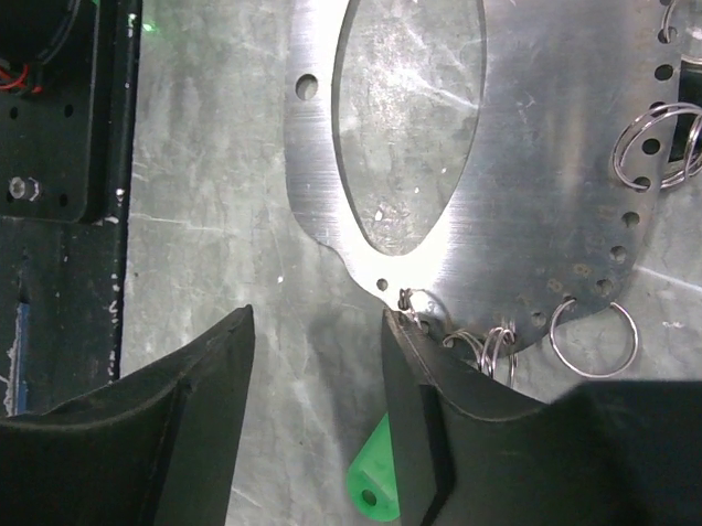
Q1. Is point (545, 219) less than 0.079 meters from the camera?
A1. no

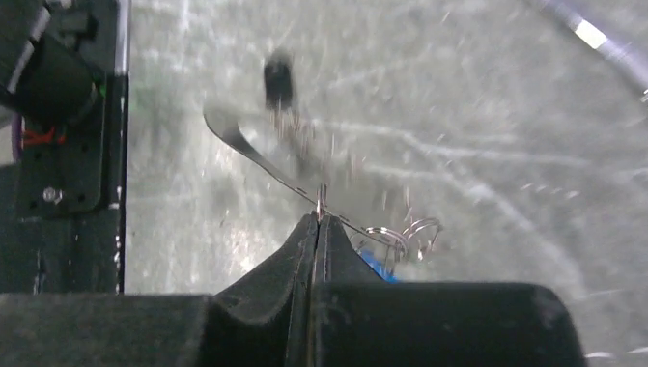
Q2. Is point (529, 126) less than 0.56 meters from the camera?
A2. yes

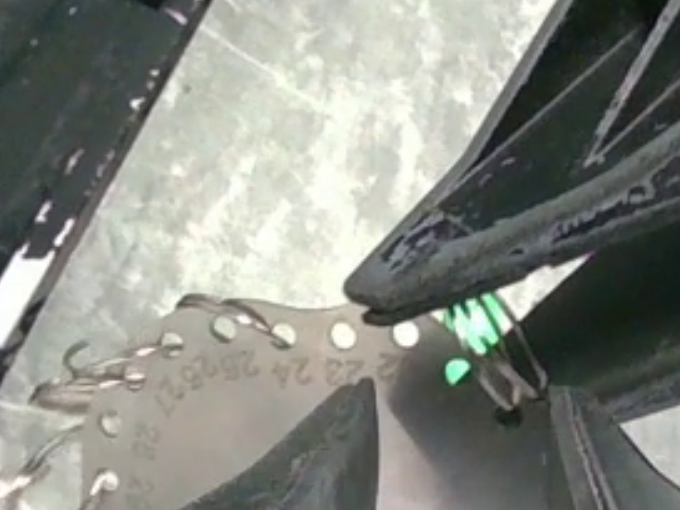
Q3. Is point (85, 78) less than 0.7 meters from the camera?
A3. yes

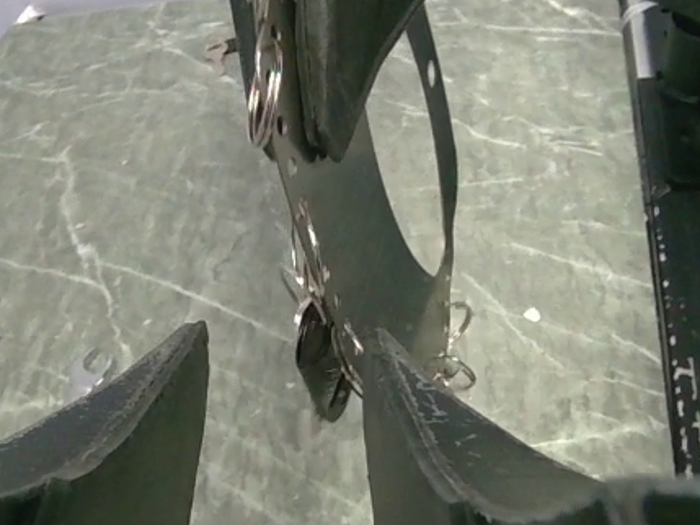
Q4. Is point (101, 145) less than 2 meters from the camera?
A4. yes

